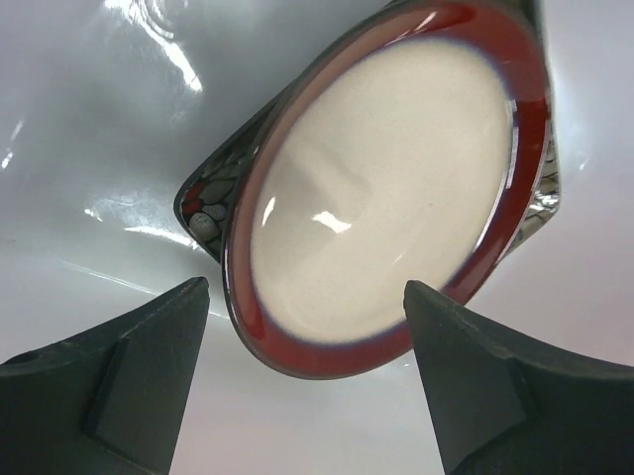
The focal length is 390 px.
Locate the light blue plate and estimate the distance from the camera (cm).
can't see any light blue plate
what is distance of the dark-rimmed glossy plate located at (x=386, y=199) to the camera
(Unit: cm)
19 centimeters
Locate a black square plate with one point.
(x=205, y=194)
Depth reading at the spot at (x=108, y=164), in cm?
16 centimeters
